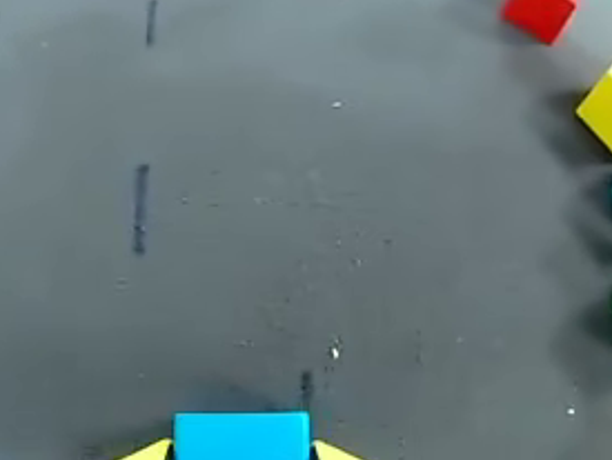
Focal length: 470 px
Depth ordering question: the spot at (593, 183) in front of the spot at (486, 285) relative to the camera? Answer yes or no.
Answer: No
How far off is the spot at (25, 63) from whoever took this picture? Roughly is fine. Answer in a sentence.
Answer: Along the camera's viewing axis, the spot at (25, 63) is 17 cm out.
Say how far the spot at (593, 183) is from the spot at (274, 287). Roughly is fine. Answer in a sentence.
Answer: The 3D distance between the spot at (593, 183) and the spot at (274, 287) comes to 14 cm.
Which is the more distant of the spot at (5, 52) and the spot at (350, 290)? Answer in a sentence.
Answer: Of the pair the spot at (5, 52) and the spot at (350, 290), the one farther out is the spot at (5, 52).
